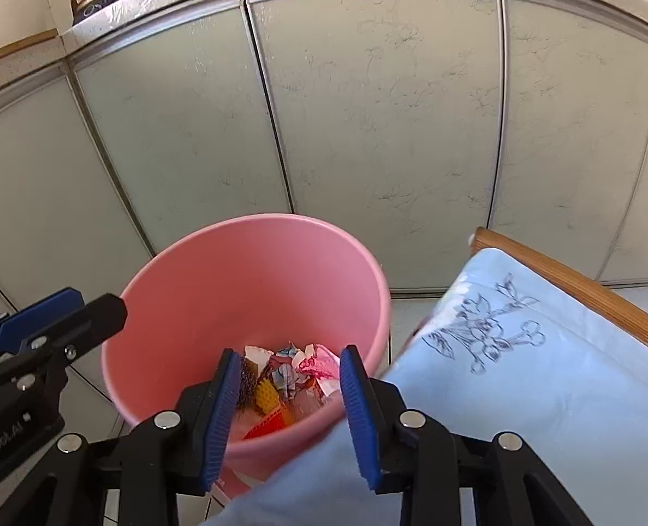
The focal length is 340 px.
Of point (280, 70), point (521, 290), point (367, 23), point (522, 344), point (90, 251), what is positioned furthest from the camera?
point (90, 251)

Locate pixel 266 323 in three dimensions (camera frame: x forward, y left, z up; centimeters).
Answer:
(38.9, 6.7, -7.1)

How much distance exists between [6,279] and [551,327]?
66.7 cm

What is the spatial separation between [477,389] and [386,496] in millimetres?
82

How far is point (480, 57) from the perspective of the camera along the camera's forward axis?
41.7cm

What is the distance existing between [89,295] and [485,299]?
66.8 cm

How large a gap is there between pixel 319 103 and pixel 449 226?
350 millimetres

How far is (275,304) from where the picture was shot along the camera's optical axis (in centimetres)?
37.2

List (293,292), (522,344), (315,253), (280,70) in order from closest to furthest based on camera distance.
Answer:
(522,344) → (315,253) → (293,292) → (280,70)

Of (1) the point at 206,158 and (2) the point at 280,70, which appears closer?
(2) the point at 280,70

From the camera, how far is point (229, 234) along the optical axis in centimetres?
31.7

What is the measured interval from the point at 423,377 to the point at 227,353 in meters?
0.123

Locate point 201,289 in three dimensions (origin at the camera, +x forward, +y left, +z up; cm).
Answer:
(32.7, 12.4, -2.7)

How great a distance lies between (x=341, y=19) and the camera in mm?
405

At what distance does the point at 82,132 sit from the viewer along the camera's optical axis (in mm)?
506

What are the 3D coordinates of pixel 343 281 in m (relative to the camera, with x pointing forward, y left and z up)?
(0.295, -0.017, -0.016)

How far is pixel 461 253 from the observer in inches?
27.26

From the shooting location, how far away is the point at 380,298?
223mm

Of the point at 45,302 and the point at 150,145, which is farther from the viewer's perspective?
the point at 150,145

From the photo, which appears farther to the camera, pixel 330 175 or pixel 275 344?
pixel 330 175

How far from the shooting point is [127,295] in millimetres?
256

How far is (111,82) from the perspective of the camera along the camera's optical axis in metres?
0.469

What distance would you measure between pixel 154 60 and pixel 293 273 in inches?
17.94
